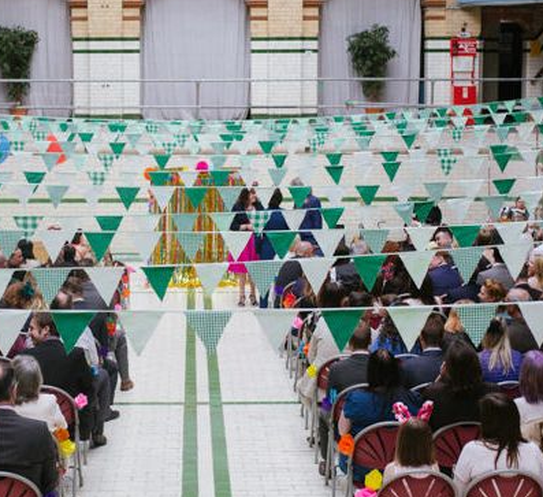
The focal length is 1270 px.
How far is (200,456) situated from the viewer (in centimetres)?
1042

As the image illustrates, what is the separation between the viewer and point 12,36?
26439 millimetres

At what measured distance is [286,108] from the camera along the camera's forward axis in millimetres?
26728

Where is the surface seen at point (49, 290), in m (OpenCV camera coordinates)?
(-1.67, 0.32, 9.51)

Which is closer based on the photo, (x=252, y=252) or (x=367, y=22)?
(x=252, y=252)

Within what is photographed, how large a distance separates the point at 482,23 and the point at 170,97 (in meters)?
6.92

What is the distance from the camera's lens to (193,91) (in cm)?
2773

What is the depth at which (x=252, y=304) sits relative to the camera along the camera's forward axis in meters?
16.7

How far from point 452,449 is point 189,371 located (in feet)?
17.9

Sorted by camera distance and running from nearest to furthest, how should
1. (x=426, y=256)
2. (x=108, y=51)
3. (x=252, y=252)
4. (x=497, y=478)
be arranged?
(x=497, y=478) < (x=426, y=256) < (x=252, y=252) < (x=108, y=51)

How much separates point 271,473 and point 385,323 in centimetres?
154

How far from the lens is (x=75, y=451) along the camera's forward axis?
29.7 feet

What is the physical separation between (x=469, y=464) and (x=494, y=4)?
67.2ft

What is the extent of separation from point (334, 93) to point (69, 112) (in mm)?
5791

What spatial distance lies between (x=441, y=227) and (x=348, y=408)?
2.70 m

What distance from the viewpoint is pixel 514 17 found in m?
27.4

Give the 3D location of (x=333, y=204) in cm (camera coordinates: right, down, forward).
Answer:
(83, -59, 1723)

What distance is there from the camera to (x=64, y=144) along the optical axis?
697 inches

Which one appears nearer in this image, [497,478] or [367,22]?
[497,478]

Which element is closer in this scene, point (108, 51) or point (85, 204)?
point (85, 204)

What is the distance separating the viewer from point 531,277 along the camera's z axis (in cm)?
1212

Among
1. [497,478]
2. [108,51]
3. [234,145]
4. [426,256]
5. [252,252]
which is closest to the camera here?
[497,478]

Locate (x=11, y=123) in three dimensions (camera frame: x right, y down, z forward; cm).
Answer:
(-379, -181, 1825)
